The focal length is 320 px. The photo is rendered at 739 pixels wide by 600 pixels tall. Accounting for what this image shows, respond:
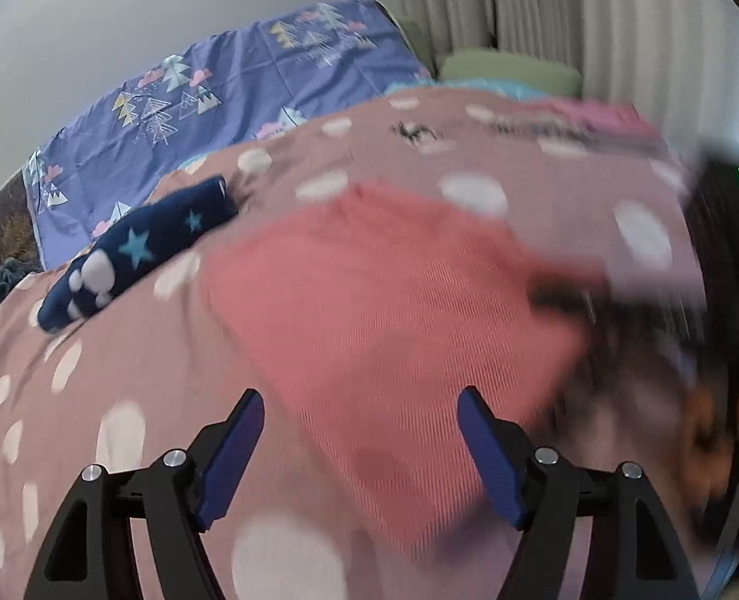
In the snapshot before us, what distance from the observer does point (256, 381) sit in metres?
0.204

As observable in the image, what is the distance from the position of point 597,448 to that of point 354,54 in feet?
4.034

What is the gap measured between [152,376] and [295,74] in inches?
40.81

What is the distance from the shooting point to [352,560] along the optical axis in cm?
12.3

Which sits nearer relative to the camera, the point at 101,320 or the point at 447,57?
the point at 101,320

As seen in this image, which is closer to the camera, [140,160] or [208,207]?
[208,207]

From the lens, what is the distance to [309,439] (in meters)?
0.172

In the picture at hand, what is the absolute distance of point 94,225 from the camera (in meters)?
0.685

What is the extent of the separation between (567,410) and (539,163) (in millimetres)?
292

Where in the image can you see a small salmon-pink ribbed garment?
(382, 313)

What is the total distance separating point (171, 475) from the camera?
0.060 meters

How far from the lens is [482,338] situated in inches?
6.56

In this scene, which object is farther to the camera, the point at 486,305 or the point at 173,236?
the point at 173,236

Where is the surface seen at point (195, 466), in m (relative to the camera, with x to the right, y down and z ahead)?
(-0.045, 0.043, 0.067)

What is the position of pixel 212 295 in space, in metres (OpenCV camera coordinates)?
(-0.141, -0.005, 0.266)

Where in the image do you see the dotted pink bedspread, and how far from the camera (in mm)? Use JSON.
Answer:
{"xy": [104, 366], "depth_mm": 239}

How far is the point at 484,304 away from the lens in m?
0.180

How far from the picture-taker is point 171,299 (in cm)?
28.5

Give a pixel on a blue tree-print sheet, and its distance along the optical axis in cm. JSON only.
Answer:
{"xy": [241, 109], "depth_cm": 82.4}

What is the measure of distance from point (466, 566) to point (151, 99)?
1203mm
